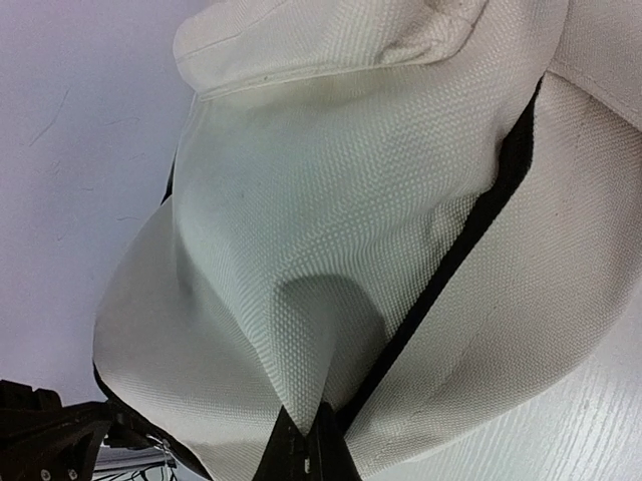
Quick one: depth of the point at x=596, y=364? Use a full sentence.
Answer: Measured from the camera, the point at x=596, y=364 is 0.124 metres away.
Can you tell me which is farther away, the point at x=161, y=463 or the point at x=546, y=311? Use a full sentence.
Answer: Seen from the camera, of the point at x=161, y=463 and the point at x=546, y=311 the further one is the point at x=161, y=463.
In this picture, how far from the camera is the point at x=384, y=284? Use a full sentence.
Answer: Relative to the camera, the point at x=384, y=284 sits at a depth of 0.106 metres.
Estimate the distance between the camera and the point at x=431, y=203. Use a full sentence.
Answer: The camera is separated from the point at x=431, y=203 by 0.103 metres.
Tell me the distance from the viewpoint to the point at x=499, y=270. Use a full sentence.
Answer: The z-distance from the camera to the point at x=499, y=270 is 0.119 metres.
